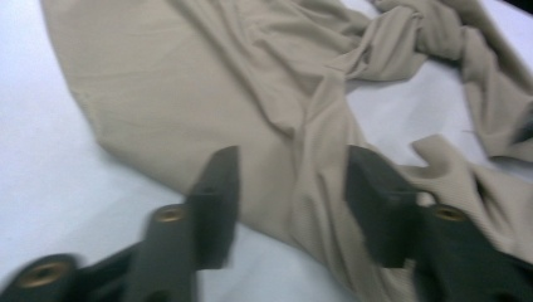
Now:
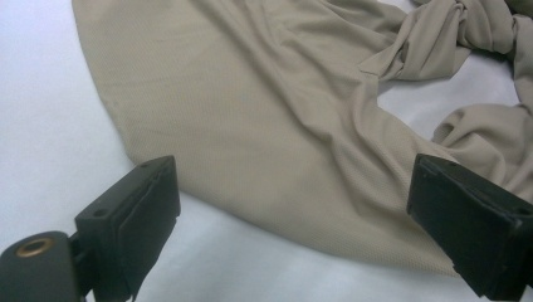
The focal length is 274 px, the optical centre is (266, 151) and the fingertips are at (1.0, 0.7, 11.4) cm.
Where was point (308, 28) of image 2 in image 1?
[279, 28]
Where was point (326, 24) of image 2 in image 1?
[296, 25]
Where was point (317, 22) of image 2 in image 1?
[288, 23]
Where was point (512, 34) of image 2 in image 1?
[462, 43]
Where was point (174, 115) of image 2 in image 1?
[146, 107]
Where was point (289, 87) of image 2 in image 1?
[259, 85]
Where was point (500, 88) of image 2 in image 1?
[451, 91]
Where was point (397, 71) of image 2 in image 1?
[362, 70]
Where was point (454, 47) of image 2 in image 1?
[412, 52]
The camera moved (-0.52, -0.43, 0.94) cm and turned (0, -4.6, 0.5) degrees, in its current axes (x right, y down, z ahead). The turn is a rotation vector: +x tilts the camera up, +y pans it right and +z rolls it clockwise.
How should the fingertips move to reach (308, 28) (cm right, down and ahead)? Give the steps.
Same point in image 1: (279, 28)
Lens distortion: small
With the camera's turn undone = (279, 28) rotated by (0, 4.6, -0.5) degrees = (300, 27)
Disparity in x = 300 - 308 = -8 px, too small to triangulate
Depth by eye ~ 23.0 cm
Right of the camera = (x - centre x) * depth / focal length = (308 - 266) * 23.0 / 274 = 3.5 cm
Down from the camera = (y - centre y) * depth / focal length = (28 - 151) * 23.0 / 274 = -10.3 cm
Offset = (right, down, depth) - fingertips = (3.5, -10.3, 23.0) - (1.0, 0.7, 11.4) = (2.5, -11.0, 11.6) cm
Between the fingers? no
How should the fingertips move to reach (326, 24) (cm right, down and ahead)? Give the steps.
Same point in image 1: (296, 25)
Lens distortion: small
With the camera's turn undone = (296, 25) rotated by (0, 4.6, -0.5) degrees = (317, 23)
Disparity in x = 317 - 326 = -9 px, too small to triangulate
Depth by eye ~ 22.8 cm
Right of the camera = (x - centre x) * depth / focal length = (326 - 266) * 22.8 / 274 = 5.0 cm
Down from the camera = (y - centre y) * depth / focal length = (24 - 151) * 22.8 / 274 = -10.6 cm
Offset = (right, down, depth) - fingertips = (5.0, -10.6, 22.8) - (1.0, 0.7, 11.4) = (4.0, -11.3, 11.4) cm
Between the fingers? no
